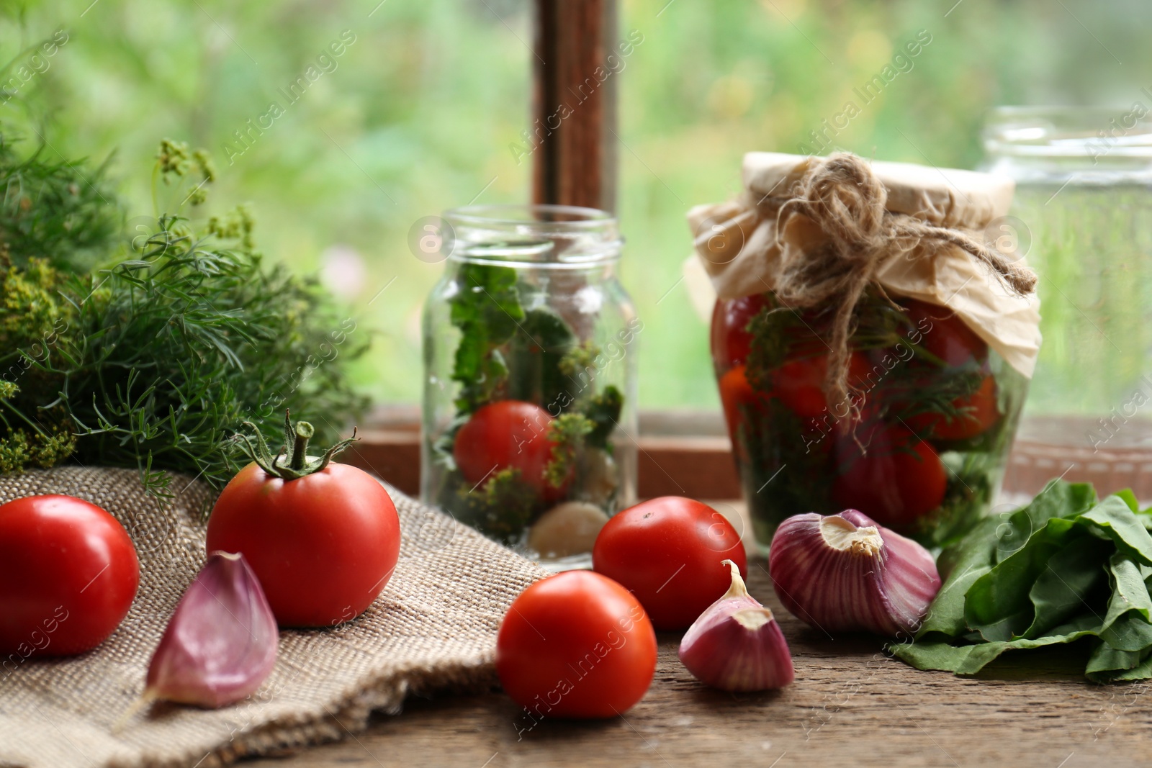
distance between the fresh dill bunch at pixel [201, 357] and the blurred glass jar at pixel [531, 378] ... 123 mm
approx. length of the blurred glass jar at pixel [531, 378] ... 135 mm
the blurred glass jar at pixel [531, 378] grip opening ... 82 mm
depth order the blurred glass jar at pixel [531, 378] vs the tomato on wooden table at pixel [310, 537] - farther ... the blurred glass jar
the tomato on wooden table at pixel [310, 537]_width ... 61 mm
